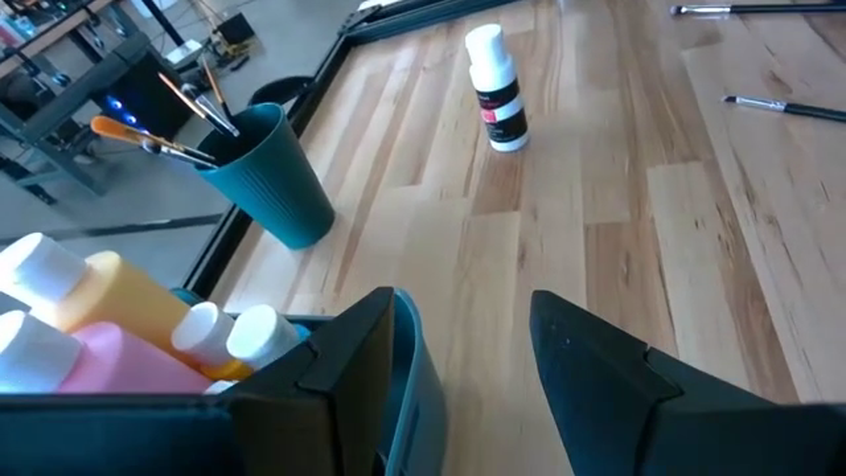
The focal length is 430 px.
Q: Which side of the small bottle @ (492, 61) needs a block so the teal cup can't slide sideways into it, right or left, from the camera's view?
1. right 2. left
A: 2
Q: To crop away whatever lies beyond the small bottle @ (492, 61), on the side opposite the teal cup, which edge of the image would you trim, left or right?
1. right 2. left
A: 1
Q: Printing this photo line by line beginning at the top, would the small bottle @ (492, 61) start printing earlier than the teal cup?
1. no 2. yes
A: 2
